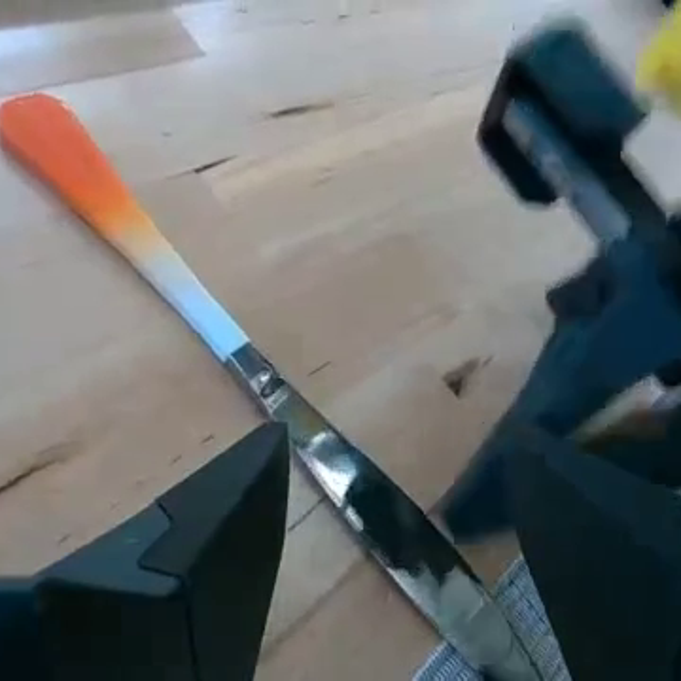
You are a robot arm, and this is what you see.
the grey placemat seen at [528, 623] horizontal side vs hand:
Right
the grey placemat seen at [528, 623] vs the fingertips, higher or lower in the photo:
Lower
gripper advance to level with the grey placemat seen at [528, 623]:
3.6 cm
